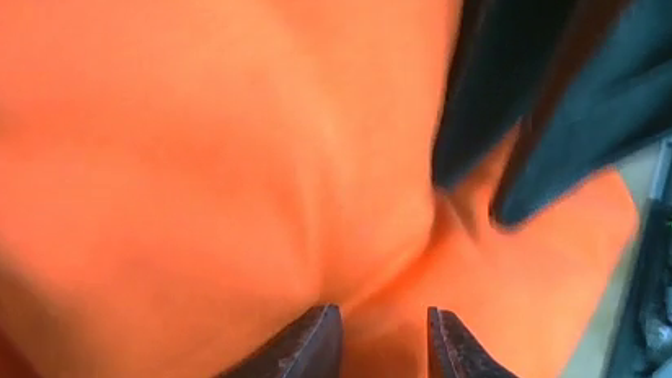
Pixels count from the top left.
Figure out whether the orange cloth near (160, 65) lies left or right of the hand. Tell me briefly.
Pretty sure it's left.
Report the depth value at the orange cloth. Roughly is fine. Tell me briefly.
12 cm or so.
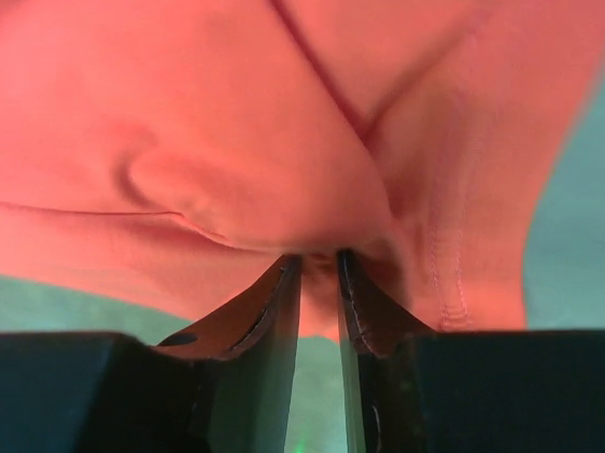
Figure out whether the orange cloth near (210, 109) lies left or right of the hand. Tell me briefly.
Pretty sure it's left.
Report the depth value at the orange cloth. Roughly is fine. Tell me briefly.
13 cm or so.
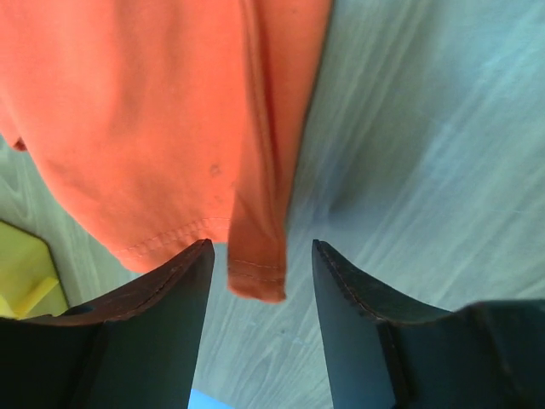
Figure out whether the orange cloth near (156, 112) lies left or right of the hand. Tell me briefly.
Pretty sure it's left.
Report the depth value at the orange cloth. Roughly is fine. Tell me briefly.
13 cm or so.
